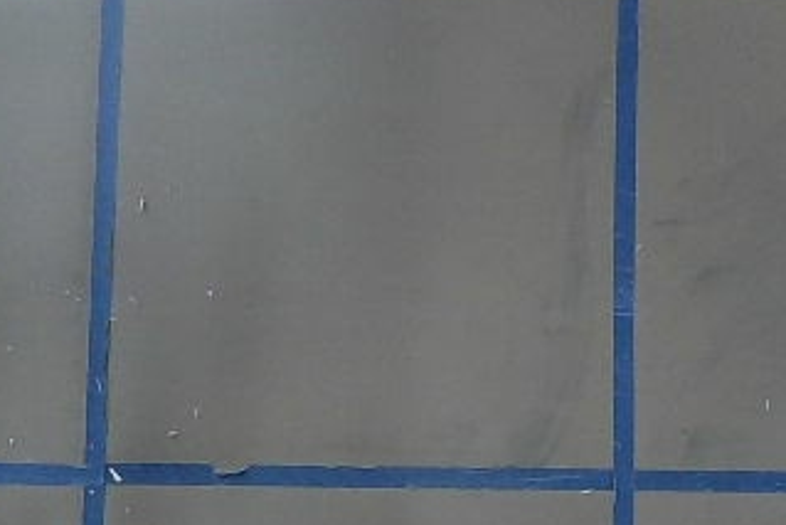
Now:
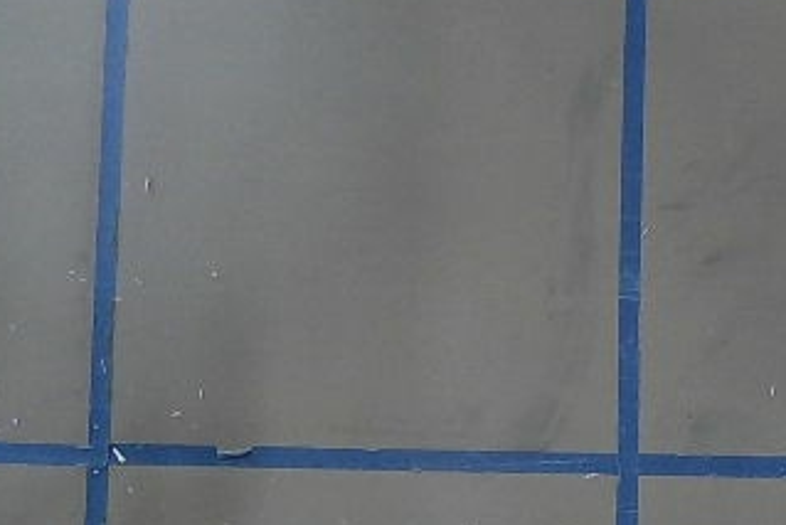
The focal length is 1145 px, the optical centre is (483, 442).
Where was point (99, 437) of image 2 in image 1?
[95, 457]
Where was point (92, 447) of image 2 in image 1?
[88, 466]
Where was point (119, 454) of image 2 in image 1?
[115, 474]
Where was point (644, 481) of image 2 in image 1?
[640, 497]
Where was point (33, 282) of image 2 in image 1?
[29, 302]
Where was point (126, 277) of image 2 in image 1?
[122, 297]
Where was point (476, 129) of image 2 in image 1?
[470, 147]
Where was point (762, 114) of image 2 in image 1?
[755, 130]
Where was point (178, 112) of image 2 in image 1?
[173, 132]
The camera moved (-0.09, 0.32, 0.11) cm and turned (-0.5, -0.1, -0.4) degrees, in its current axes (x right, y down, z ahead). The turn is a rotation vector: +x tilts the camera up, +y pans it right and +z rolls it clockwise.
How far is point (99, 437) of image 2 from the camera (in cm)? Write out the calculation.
In image 1: (95, 457)
Lens distortion: small
With the camera's turn undone = (95, 457) rotated by (0.5, 0.1, 0.4) degrees = (97, 444)
Disparity in y = 444 - 437 = 7 px, too small to triangulate
Estimated depth ~ 52.8 cm
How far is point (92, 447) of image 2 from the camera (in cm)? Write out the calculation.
In image 1: (88, 466)
Lens distortion: small
With the camera's turn undone = (88, 466) rotated by (0.5, 0.1, 0.4) degrees = (90, 453)
Disparity in y = 453 - 447 = 6 px, too small to triangulate
Estimated depth ~ 52.8 cm
